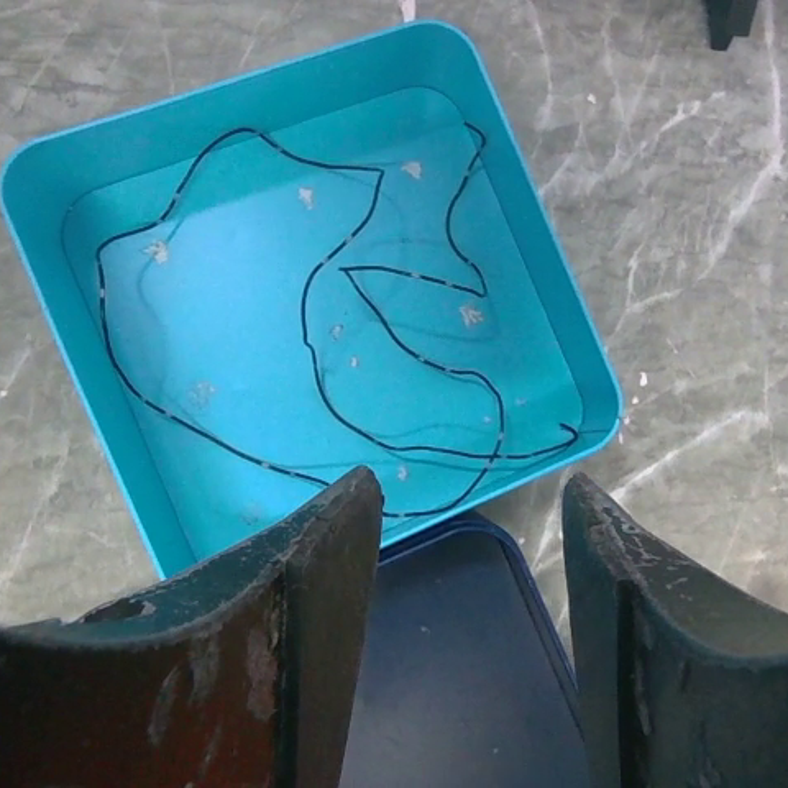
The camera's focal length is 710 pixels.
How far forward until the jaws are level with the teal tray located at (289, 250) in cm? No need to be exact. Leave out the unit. 17
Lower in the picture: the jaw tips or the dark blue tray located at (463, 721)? the dark blue tray located at (463, 721)
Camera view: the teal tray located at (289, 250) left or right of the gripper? left
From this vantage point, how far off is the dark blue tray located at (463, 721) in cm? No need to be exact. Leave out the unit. 31
